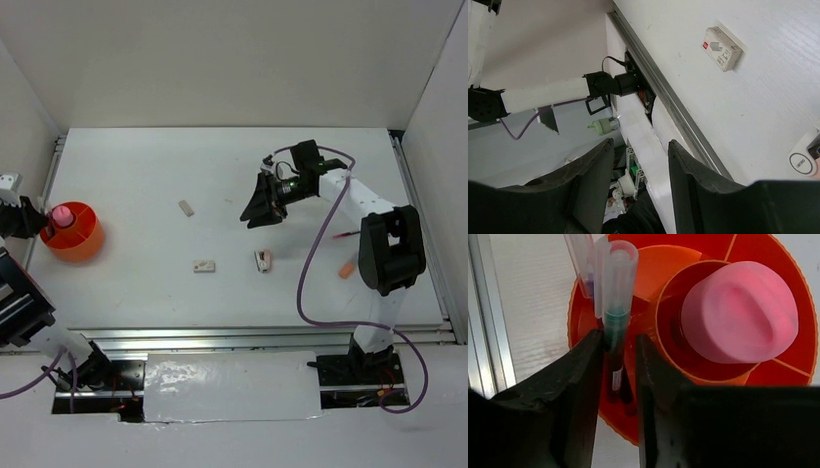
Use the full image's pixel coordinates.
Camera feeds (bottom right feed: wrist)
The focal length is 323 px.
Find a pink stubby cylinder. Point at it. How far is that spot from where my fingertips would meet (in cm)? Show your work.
Where the fingertips would meet: at (617, 339), depth ≈ 14.9 cm
Pink stubby cylinder: at (739, 312), depth ≈ 12.1 cm
Ahead = object depth - fingertip depth = 12.1 - 14.9 = -2.8 cm
Right of the fingertips ≈ 4.7 cm
Down from the fingertips ≈ -1.3 cm
Total distance = √(ahead² + right² + down²) = √((-2.8)² + 4.7² + (-1.3)²) = 5.6 cm
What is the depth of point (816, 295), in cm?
30.0
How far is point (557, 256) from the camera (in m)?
0.276
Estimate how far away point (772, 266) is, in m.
0.209
